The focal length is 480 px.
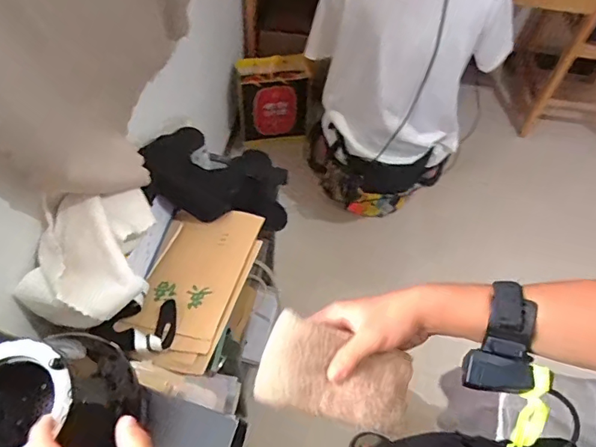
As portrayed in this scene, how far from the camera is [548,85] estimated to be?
1.797 meters

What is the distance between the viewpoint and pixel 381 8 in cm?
108.5

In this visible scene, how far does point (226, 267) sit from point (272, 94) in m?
1.001

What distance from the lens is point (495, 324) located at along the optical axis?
1.375ft

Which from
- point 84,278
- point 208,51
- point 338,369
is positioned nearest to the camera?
point 338,369

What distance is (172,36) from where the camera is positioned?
1019 mm

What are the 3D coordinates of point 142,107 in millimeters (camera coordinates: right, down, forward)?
(-487, -361, 1487)

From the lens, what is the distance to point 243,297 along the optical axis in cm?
109.1

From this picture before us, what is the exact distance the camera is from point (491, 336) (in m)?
0.431

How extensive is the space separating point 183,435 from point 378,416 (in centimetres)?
19.7

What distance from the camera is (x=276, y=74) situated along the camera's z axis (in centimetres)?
164.1

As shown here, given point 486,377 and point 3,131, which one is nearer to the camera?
point 486,377

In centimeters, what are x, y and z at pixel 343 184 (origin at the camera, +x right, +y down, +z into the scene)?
(14.5, -12.5, 152.1)

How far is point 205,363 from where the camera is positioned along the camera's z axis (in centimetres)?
70.6

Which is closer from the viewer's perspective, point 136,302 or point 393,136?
point 136,302

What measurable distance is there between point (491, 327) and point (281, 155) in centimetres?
140.2

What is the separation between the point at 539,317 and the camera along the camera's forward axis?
415mm

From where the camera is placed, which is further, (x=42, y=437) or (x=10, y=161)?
(x=10, y=161)

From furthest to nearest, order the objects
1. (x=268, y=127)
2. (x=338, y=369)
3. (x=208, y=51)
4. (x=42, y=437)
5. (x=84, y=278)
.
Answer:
(x=268, y=127)
(x=208, y=51)
(x=84, y=278)
(x=338, y=369)
(x=42, y=437)

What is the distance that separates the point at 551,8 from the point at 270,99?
2.894 feet

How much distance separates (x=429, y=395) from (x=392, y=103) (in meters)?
0.800

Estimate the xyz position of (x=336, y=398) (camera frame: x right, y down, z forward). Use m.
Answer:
(0.034, 0.153, 0.421)

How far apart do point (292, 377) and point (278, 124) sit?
1.398m
